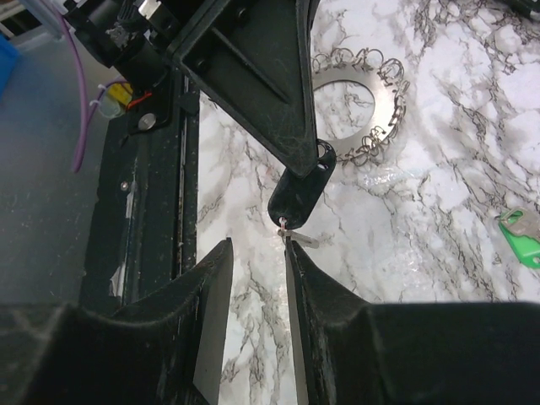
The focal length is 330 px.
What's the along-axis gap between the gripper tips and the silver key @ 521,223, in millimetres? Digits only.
77
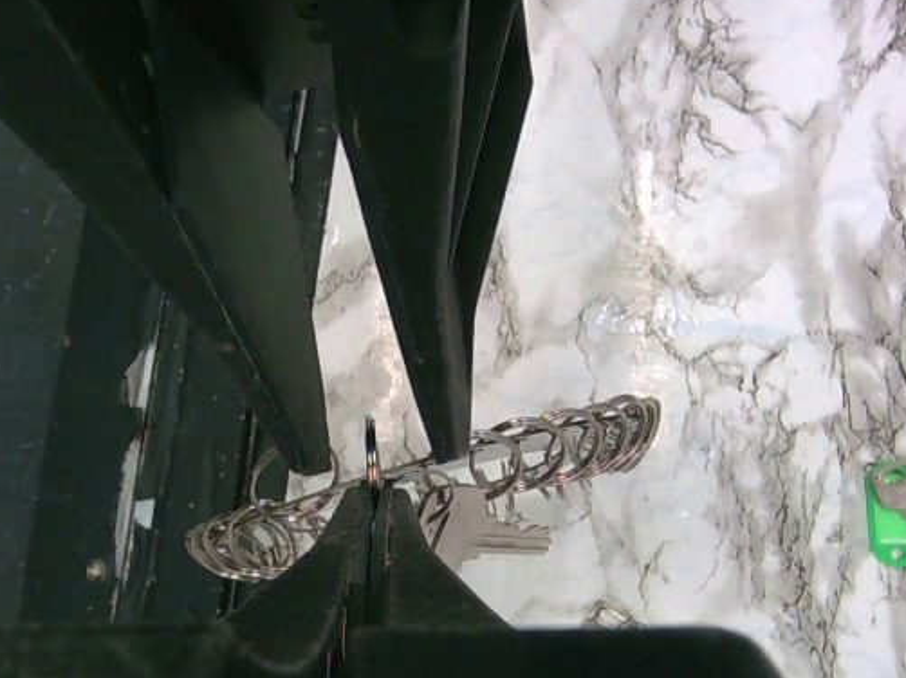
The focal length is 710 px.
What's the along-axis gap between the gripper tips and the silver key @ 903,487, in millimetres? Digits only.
101
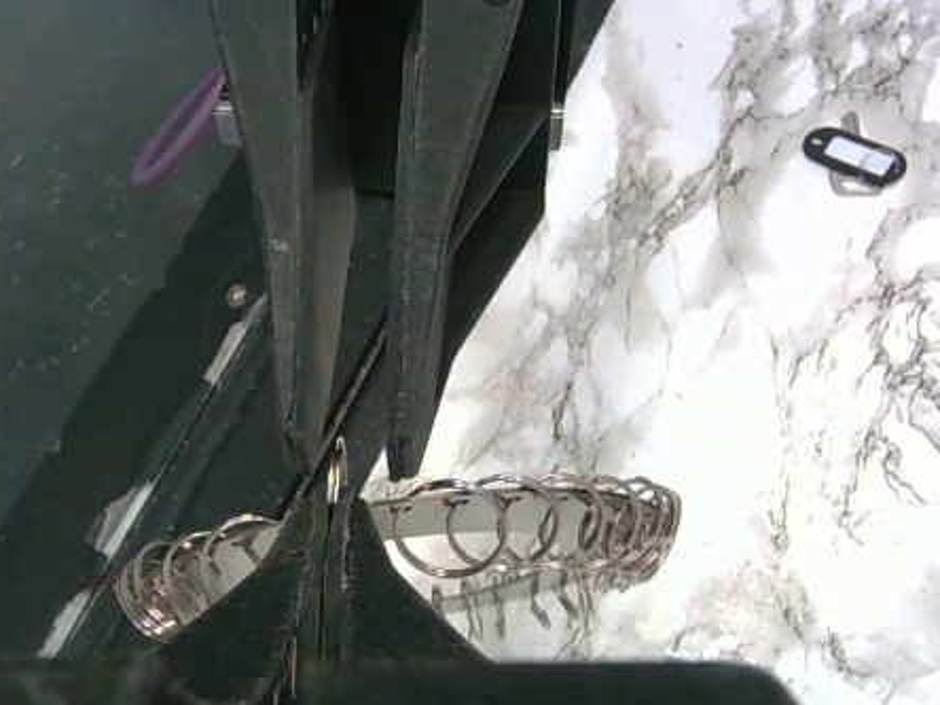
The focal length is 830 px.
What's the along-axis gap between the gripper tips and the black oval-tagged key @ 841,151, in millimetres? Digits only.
282
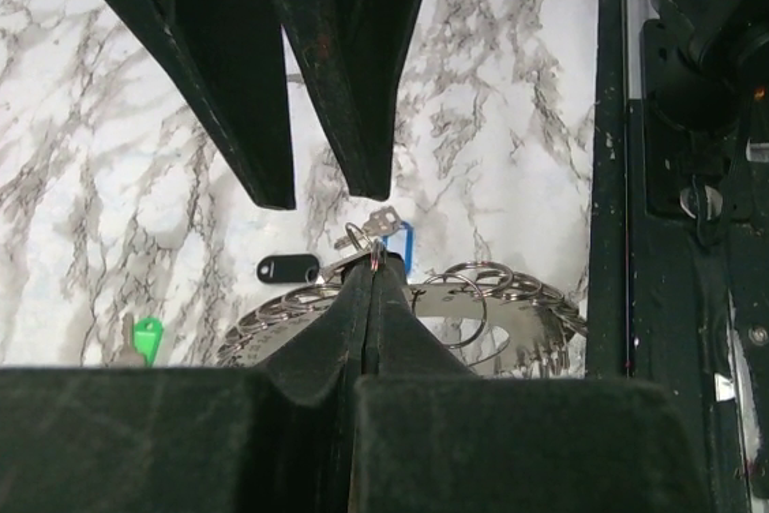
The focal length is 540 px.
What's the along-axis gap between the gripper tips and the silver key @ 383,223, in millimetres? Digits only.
173
